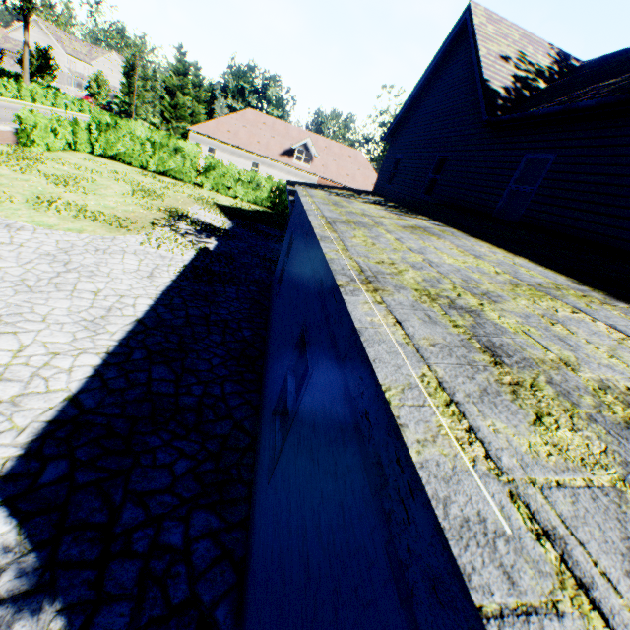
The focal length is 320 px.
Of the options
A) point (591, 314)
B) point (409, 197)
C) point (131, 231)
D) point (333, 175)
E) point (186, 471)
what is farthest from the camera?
point (333, 175)

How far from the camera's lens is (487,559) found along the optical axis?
2.28 ft

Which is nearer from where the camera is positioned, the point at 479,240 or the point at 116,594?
the point at 116,594

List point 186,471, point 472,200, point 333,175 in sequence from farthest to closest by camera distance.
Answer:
point 333,175 → point 472,200 → point 186,471

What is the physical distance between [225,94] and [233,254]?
4267 centimetres

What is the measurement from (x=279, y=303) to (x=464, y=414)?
6059 millimetres

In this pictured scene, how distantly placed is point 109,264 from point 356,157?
39150 millimetres

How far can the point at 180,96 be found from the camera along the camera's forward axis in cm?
3419

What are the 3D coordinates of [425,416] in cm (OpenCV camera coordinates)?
(38, 35, 108)

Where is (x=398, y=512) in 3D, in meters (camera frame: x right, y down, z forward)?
(0.28, 0.67, 1.08)

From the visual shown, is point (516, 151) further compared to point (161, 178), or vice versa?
point (161, 178)

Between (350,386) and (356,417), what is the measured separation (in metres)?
0.17

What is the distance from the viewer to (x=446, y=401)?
1172mm

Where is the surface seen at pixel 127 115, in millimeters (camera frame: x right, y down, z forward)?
(-37802, -40184, 63500)

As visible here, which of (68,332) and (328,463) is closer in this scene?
(328,463)

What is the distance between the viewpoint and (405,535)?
1015 millimetres

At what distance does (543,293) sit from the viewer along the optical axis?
2568mm

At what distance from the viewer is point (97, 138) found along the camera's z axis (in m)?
21.4

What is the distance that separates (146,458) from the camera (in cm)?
427

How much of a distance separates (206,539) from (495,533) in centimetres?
395

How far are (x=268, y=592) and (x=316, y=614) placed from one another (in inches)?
45.8

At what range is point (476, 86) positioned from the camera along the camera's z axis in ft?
35.5

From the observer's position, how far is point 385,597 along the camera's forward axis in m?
1.12
